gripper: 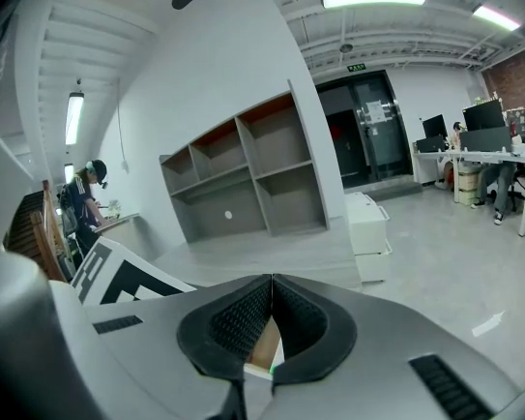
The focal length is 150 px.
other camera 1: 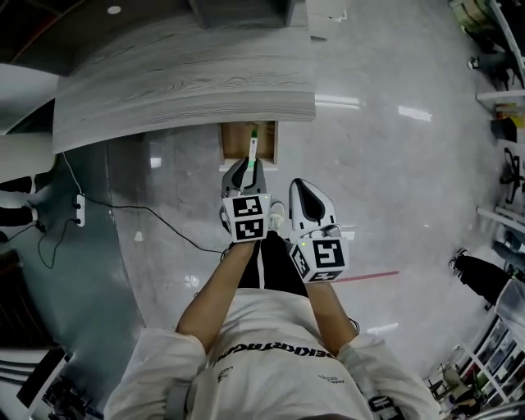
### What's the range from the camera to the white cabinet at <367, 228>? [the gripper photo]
32.0 inches

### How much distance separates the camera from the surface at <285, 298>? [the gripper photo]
3.6 inches

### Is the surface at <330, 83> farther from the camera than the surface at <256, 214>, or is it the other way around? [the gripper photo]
the surface at <330, 83>

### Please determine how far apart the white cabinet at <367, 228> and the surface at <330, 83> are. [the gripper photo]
125.8 inches

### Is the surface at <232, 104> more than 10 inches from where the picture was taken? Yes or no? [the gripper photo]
yes

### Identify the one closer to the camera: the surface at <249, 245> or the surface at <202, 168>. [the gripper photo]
the surface at <249, 245>

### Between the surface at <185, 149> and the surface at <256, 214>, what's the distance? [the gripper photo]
21.0 inches

